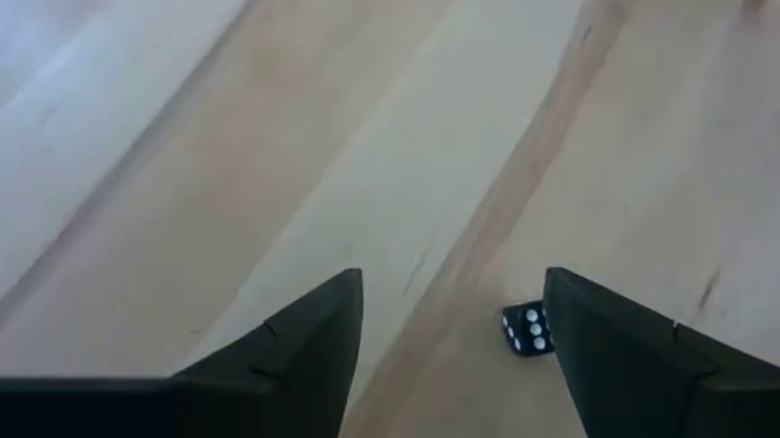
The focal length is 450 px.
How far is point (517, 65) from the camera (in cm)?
14.7
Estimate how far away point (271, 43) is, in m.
0.138
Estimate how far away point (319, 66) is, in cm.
13.8
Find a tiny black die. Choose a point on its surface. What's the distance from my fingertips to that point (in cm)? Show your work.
Where the fingertips would meet: pixel (458, 284), depth ~ 11.0 cm
Tiny black die: pixel (523, 329), depth ~ 11.5 cm
Ahead = object depth - fingertip depth = 11.5 - 11.0 = 0.5 cm
Right of the fingertips ~ 1.7 cm
Down from the fingertips ~ 1.3 cm
Straight-line distance = sqrt(ahead**2 + right**2 + down**2) = sqrt(0.5**2 + 1.7**2 + 1.3**2) = 2.2 cm
